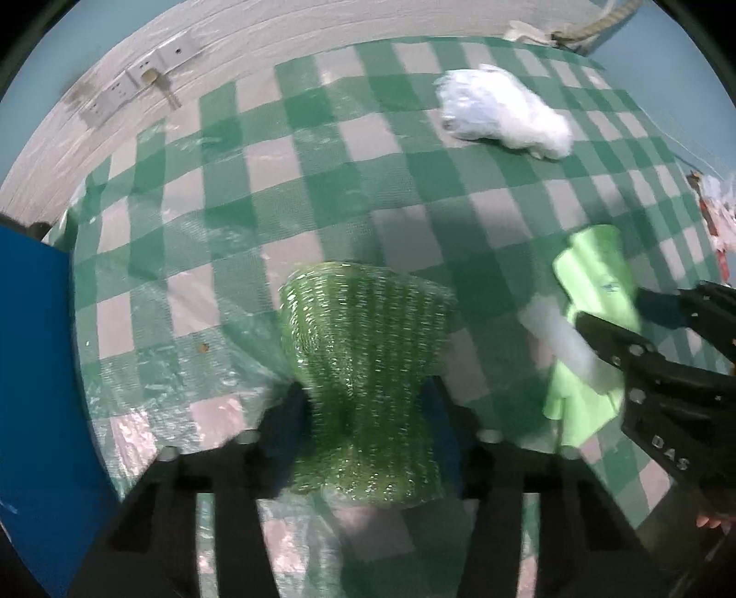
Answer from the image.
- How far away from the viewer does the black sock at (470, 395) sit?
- Black sock not found.
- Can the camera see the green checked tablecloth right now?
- Yes.
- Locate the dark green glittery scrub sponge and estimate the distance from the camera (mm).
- (364, 340), 115 mm
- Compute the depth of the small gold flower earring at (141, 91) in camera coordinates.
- No small gold flower earring in this image.
